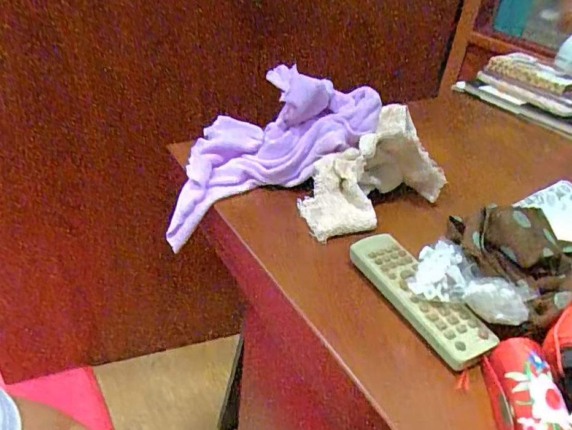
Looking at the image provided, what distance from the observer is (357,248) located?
1.212 feet

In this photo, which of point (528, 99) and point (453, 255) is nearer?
point (453, 255)

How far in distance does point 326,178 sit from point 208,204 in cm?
11.3

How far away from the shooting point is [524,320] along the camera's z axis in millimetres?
307

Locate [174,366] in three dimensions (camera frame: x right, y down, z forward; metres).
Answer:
(-0.280, 0.380, 1.213)

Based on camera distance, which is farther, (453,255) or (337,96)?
(337,96)

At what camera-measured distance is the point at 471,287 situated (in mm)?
320

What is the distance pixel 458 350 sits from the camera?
0.31m

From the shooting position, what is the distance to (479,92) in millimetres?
725

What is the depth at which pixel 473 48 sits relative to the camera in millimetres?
1018

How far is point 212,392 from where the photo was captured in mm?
1160

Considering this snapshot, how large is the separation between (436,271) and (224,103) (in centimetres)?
27.4

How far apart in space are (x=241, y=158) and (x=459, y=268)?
0.23m

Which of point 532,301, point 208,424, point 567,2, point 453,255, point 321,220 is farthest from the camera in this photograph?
point 208,424

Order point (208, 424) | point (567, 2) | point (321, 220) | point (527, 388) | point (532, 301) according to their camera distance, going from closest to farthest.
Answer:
point (527, 388)
point (532, 301)
point (321, 220)
point (567, 2)
point (208, 424)

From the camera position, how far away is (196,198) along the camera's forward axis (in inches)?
17.52

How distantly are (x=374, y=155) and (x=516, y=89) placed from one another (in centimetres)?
40.8

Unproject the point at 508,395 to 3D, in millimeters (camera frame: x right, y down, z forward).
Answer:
(127, 103, 275)

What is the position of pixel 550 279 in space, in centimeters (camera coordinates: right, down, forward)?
(17.8, 4.3, 32.4)

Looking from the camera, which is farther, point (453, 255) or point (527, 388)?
point (453, 255)

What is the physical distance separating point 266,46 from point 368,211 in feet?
0.55

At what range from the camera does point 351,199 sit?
43.4cm

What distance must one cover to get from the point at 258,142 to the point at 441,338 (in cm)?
25.1
